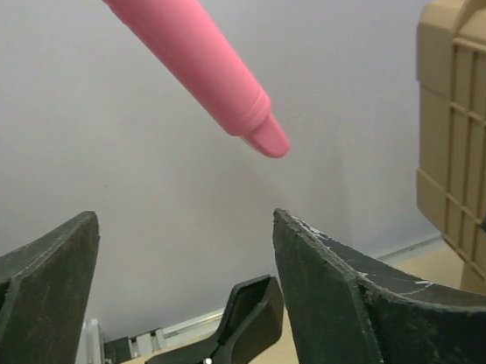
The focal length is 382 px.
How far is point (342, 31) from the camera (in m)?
0.463
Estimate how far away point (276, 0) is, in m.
0.430
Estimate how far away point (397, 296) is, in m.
0.066
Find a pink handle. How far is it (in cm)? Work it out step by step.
Position in the image: (185, 37)
Opposite edges: (164, 65), (212, 21)
Size in pixels = √((212 − 164)² + (65 − 21)²) = 65 px
Real size ≈ 3.0 cm
Distance from the camera = focal length × real size ÷ size in pixels = 382 × 3.0 ÷ 65 = 17.6 cm
